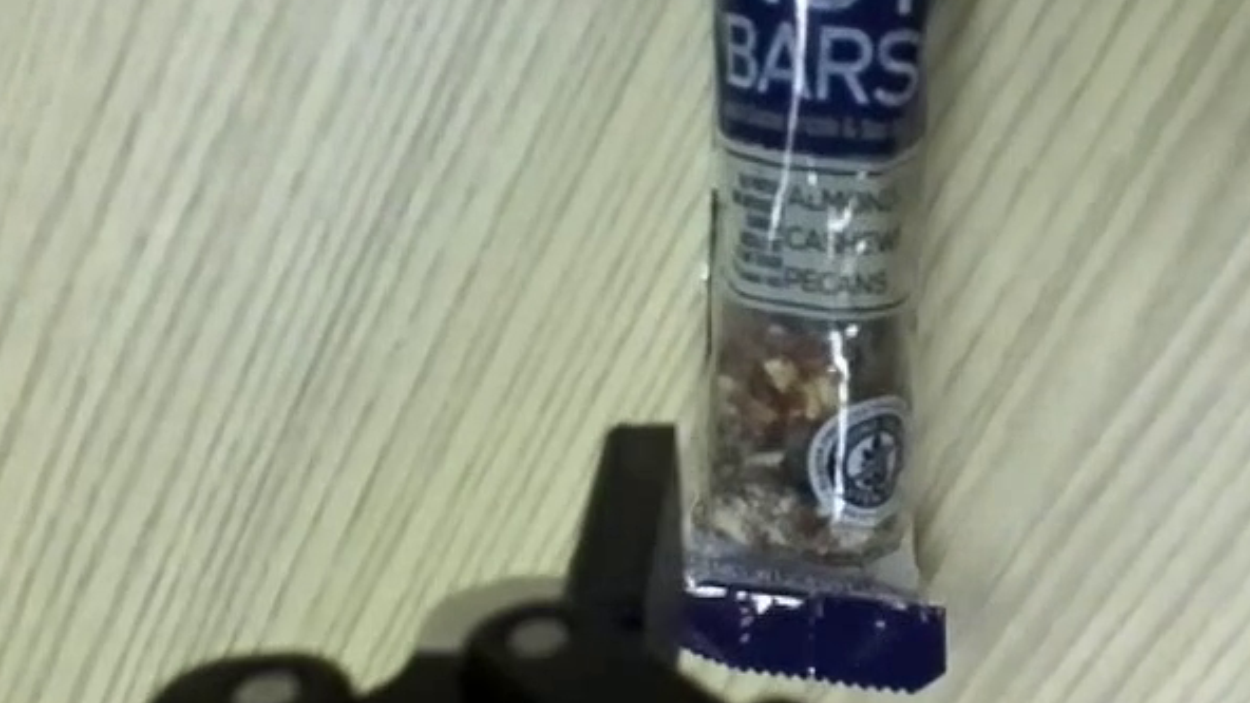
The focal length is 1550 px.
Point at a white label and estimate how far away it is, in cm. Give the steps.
Position in the image: (816, 260)
Edge pixels: (721, 227), (904, 242)
Span in pixels = √((904 − 721)² + (242 − 227)²) = 184 px
True span ≈ 2.7 cm
Distance from the camera = focal length × true span / span in pixels = 1550 × 2.7 / 184 = 22.7 cm
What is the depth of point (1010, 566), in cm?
25.9
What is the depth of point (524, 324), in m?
0.259
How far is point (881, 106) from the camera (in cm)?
21.6
